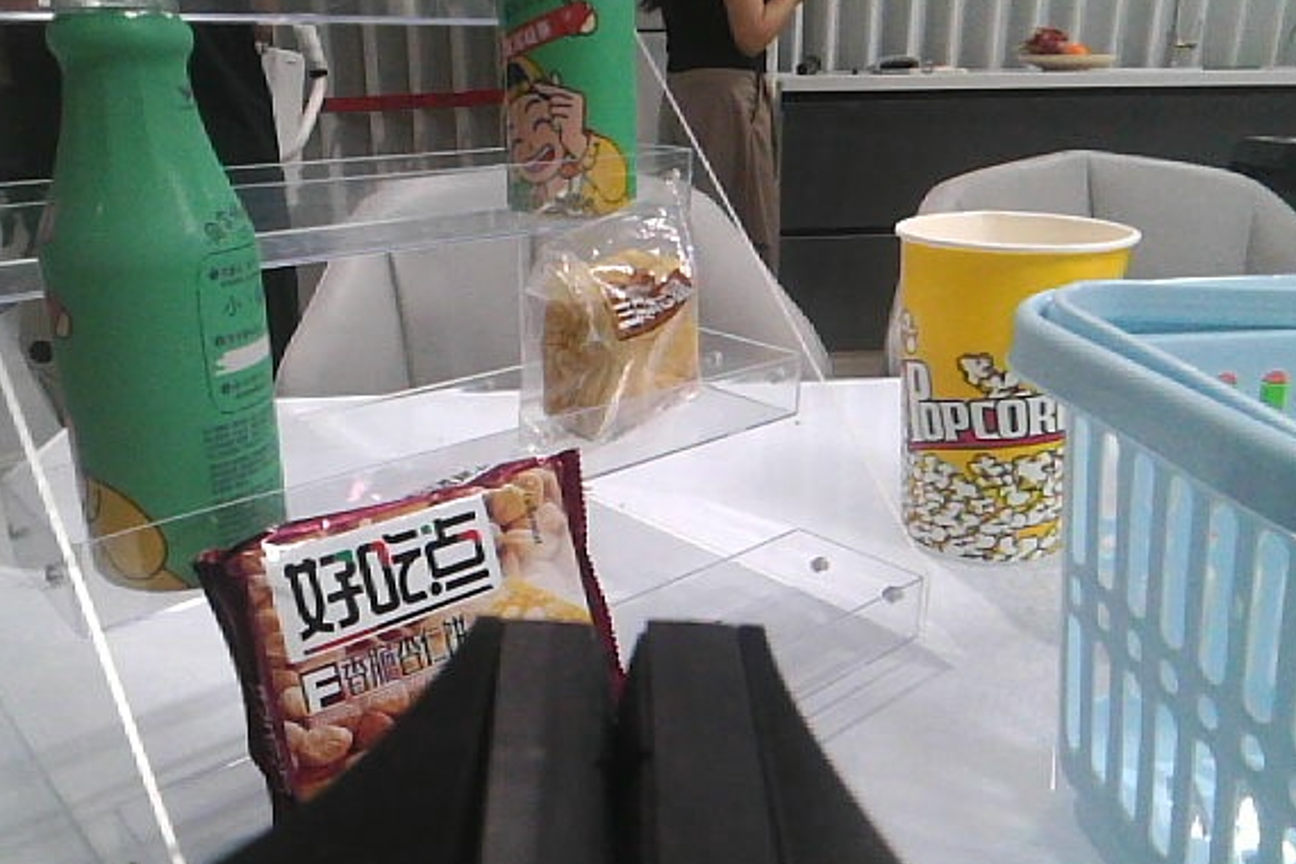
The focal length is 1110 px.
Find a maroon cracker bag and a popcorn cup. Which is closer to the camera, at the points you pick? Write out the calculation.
Maroon cracker bag: pixel (342, 610), depth ≈ 35.2 cm
Popcorn cup: pixel (978, 430), depth ≈ 58.7 cm
Compare the depths: 35.2 < 58.7
Answer: maroon cracker bag
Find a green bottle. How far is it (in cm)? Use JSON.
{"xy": [151, 258], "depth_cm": 33.6}
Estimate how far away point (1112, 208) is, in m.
1.177
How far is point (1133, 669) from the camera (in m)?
0.353
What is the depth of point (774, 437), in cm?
82.2
